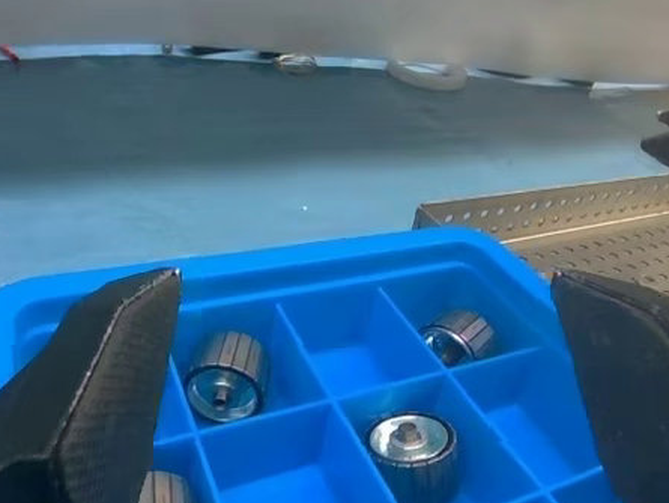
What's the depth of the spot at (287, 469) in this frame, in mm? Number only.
223
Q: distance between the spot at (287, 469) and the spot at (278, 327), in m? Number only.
0.058
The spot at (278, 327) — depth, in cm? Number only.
25.4
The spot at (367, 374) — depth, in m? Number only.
0.275
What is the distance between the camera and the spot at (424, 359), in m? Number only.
0.256
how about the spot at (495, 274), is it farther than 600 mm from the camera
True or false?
false
